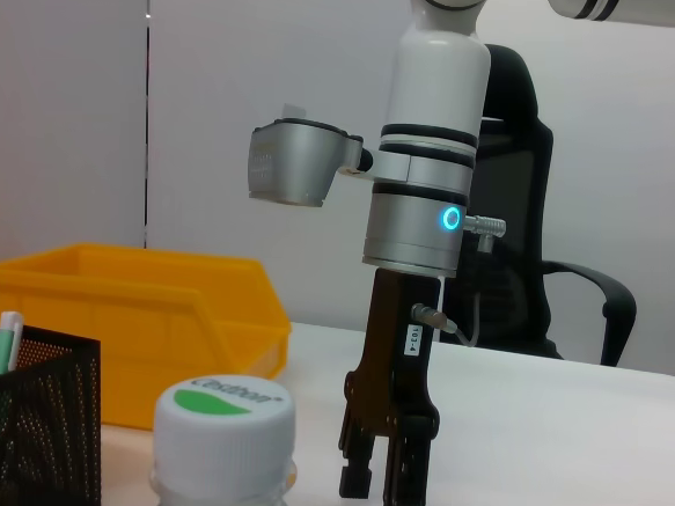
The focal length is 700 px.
### Find which of the point at (49, 389) and the point at (366, 444) lies farther from the camera. Tell me briefly.
The point at (366, 444).

### Estimate, in the real 3D scene, the distance from the point at (184, 337) to the point at (366, 444). Tell me briefly.
It's about 16.3 cm.

### the point at (371, 429) further from lens than the point at (626, 233)
Answer yes or no.
No.

### The point at (184, 337) is it farther from camera than the point at (144, 49)? Answer yes or no.
No.

### Could you estimate how far the point at (352, 505) is from the camera? Tell me briefly.
Roughly 46.0 cm from the viewpoint.

### How far is the point at (371, 429) located from the point at (144, 49)? Tell me briefly.
~64.9 cm

### What is the true 3D distance from the point at (626, 233) to the point at (49, 389)? Tell me briefly.
The distance is about 233.9 cm.

